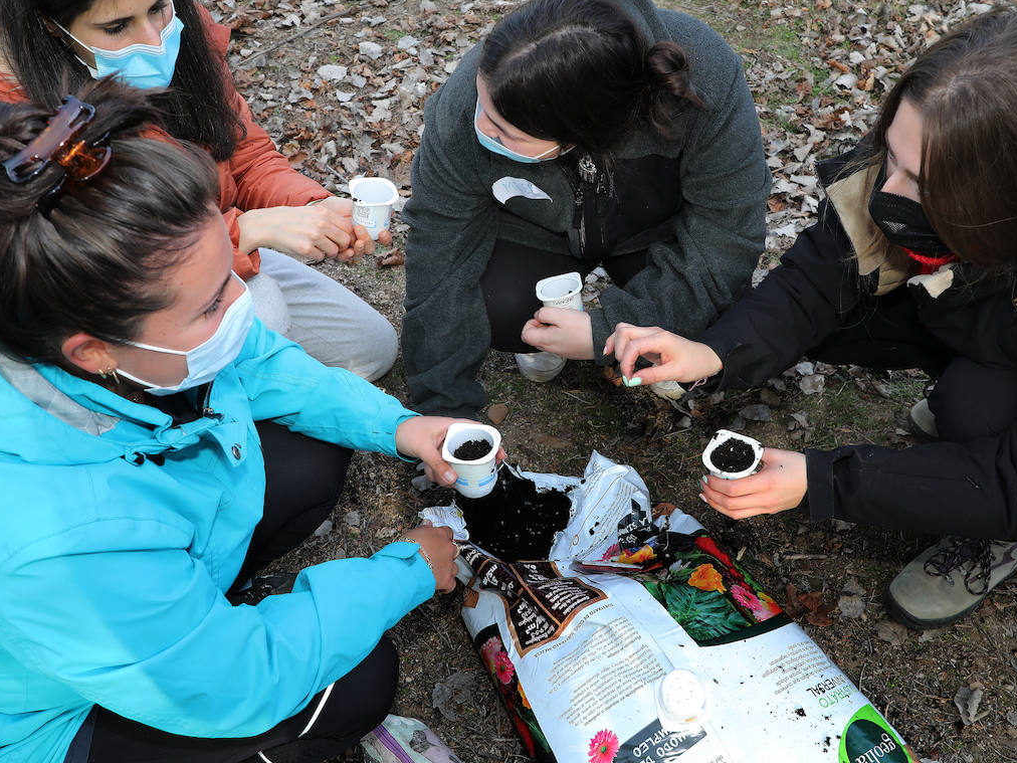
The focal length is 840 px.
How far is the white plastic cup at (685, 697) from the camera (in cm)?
199.1
